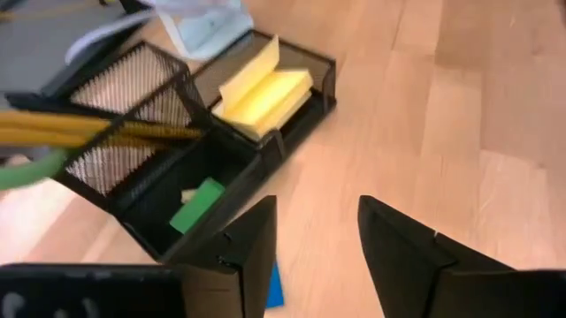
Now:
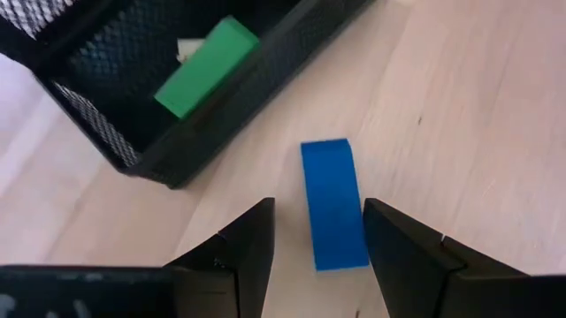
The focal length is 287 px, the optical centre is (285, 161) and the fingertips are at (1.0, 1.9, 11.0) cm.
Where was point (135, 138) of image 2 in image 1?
[158, 247]
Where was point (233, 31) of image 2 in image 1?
[211, 185]
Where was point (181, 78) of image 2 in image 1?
[183, 211]
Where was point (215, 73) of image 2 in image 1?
[201, 208]
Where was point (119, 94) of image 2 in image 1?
[150, 223]
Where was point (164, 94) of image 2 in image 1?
[174, 221]
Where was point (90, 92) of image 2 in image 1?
[134, 223]
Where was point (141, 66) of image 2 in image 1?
[162, 207]
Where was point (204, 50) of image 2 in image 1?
[196, 196]
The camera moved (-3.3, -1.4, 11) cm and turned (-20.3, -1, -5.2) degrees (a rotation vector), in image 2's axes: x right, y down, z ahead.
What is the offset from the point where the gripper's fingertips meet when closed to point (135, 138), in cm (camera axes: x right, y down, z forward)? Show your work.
Same point in image 1: (158, 247)
Lens distortion: small
Without the rotation = (158, 247) rotated by (20.3, 1, 5.2) degrees = (166, 132)
Parallax in x = 166 - 135 = 31 px
Pixels from centre = 166 - 285 = -119 px
Depth = (focal length * move right - pixels from centre * move ahead) / parallax = (287 * (-3.3) - (-119) * 11) / 31 = (-947.1 - (-1309)) / 31 = 361.9 / 31 = 11.7 cm
Right of the camera = (x - centre x) * depth / focal length = (135 - 285) * 11.7 / 287 = -6.1 cm
Down from the camera = (y - centre y) * depth / focal length = (138 - 161) * 11.7 / 287 = -0.9 cm
From the fingertips = (right, down, depth) - fingertips = (-6.1, -0.9, 11.7) - (1.0, 1.9, 11.0) = (-7.1, -2.8, 0.7) cm
Between the fingers? no
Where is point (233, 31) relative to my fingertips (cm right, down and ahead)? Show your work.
Same point in image 1: (211, 185)
Lens distortion: small
Without the rotation = (211, 185) rotated by (20.3, 1, 5.2) degrees = (216, 75)
Parallax in y = 75 - 31 = 44 px
Pixels from centre = 75 - 161 = -86 px
Depth = (focal length * move down - pixels from centre * move ahead) / parallax = (287 * (-1.4) - (-86) * 11) / 44 = (-401.8 - (-946)) / 44 = 544.2 / 44 = 12.4 cm
Right of the camera = (x - centre x) * depth / focal length = (233 - 285) * 12.4 / 287 = -2.2 cm
Down from the camera = (y - centre y) * depth / focal length = (31 - 161) * 12.4 / 287 = -5.6 cm
From the fingertips = (right, down, depth) - fingertips = (-2.2, -5.6, 12.4) - (1.0, 1.9, 11.0) = (-3.2, -7.5, 1.4) cm
Between the fingers? no
